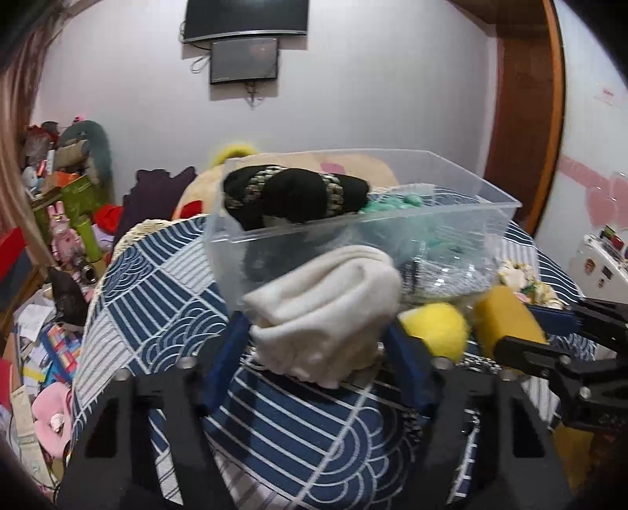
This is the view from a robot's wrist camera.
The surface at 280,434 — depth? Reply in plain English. Along the camera's viewing axis, the surface at 280,434 is 10.2 centimetres out.
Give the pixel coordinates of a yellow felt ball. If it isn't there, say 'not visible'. 436,330
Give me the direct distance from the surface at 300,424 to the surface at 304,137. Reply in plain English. Between the surface at 300,424 and the surface at 304,137, the distance is 154.7 centimetres.
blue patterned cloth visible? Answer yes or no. yes
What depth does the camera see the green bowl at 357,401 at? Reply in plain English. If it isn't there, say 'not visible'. not visible
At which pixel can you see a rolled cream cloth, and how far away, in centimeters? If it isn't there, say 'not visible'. 326,306, 9.7 centimetres
